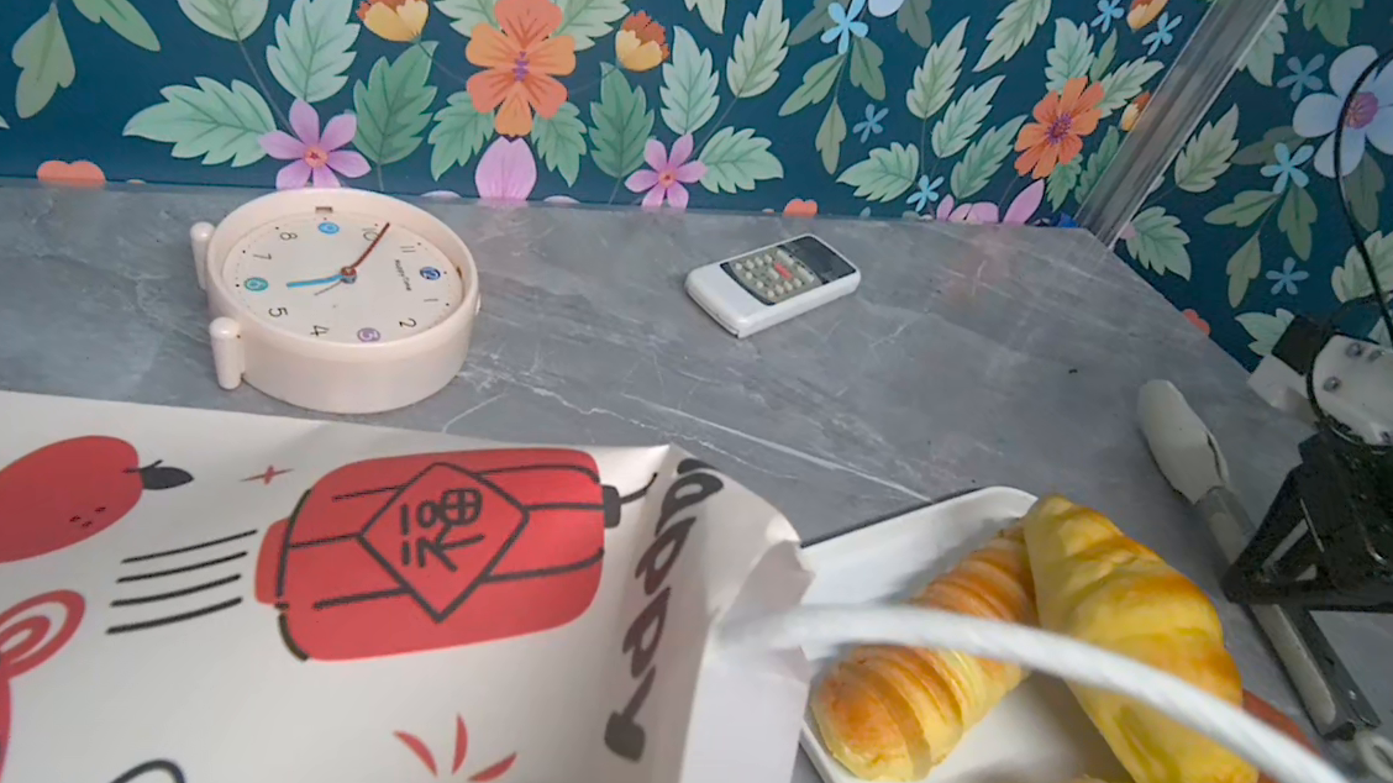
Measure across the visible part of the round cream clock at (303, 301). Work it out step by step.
Physical span ≈ 11.7 cm
Edges: (208, 301), (479, 301)
Span in pixels = 479 − 208 = 271 px
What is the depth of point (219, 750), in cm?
14.9
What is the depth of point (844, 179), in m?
0.676
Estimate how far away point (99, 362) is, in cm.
36.5
